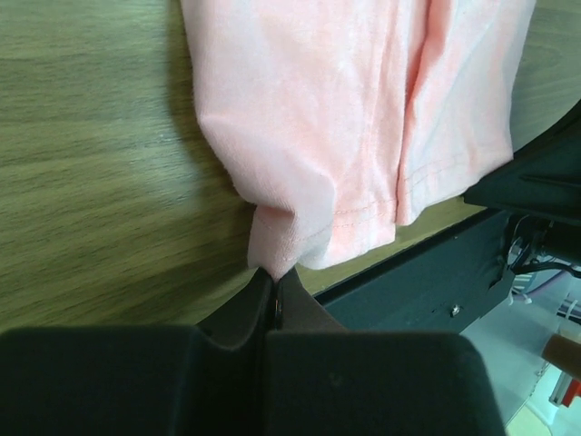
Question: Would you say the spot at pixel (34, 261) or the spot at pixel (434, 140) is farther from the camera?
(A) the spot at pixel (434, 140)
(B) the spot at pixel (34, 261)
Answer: (A)

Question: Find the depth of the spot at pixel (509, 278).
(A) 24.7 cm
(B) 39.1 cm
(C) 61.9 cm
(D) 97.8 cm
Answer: (B)

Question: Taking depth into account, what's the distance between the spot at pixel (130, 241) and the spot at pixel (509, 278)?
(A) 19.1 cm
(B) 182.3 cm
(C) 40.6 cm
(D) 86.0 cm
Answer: (C)

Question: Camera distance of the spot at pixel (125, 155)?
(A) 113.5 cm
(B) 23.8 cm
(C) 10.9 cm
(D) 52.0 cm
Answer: (C)

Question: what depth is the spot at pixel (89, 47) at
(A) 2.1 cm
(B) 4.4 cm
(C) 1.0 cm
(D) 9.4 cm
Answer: (D)

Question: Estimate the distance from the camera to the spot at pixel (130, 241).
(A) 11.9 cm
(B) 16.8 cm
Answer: (A)

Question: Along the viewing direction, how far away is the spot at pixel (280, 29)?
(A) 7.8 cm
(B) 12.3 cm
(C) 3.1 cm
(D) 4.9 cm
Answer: (B)

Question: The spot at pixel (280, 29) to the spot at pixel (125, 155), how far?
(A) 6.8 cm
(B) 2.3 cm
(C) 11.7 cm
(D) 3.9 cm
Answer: (A)

